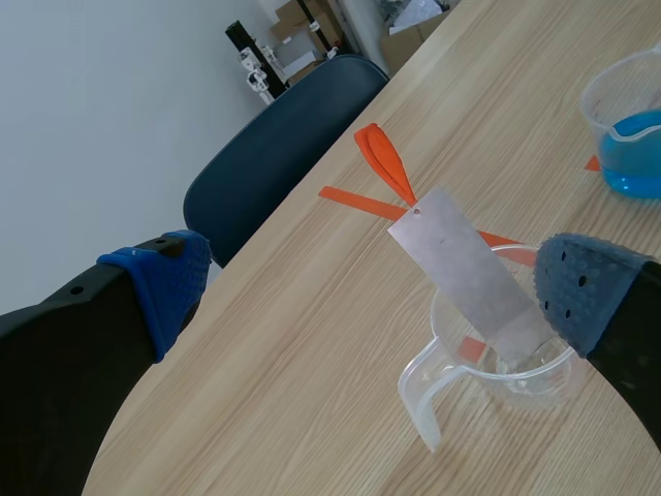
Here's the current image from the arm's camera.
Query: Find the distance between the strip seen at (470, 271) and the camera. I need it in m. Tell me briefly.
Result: Looks like 0.277m.
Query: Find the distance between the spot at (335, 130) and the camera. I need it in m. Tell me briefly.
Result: Looks like 0.710m.
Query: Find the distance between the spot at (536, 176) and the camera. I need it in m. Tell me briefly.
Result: Looks like 0.410m.
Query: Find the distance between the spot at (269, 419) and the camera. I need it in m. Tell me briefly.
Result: Looks like 0.401m.
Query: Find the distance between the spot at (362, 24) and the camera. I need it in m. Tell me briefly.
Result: Looks like 2.150m.
